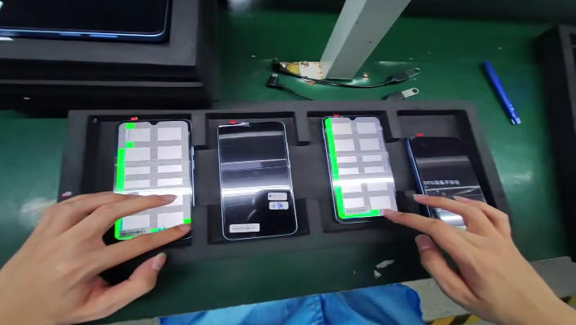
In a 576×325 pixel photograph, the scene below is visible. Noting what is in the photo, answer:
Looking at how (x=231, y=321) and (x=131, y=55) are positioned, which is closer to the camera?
(x=131, y=55)

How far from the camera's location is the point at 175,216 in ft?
0.880

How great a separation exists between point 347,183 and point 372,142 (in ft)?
0.248

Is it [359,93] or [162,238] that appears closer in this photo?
[162,238]

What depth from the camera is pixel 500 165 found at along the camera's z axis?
350mm

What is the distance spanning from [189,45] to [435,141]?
0.308m

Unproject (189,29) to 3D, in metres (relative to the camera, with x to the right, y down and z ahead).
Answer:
(-0.078, -0.141, 0.204)

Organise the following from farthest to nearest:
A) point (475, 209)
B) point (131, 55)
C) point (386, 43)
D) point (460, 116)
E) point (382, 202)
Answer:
1. point (386, 43)
2. point (460, 116)
3. point (382, 202)
4. point (475, 209)
5. point (131, 55)

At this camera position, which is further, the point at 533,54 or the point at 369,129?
the point at 533,54

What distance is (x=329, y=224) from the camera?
28.5 cm

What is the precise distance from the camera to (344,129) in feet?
1.012

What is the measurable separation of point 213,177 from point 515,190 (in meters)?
0.407

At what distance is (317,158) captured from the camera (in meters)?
0.311

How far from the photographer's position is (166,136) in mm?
286

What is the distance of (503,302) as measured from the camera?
0.624 feet

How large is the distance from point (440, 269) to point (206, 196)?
0.242 meters

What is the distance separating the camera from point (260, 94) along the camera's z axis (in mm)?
327

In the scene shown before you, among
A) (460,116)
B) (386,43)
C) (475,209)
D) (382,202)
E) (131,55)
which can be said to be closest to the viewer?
(131,55)

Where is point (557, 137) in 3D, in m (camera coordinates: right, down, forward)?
(0.409, -0.051, 0.359)

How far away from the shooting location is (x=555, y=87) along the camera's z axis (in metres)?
0.382

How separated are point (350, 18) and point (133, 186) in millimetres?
312

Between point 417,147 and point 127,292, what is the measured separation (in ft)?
1.163

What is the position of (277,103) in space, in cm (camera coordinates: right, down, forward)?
(-1.2, -9.6, 31.0)
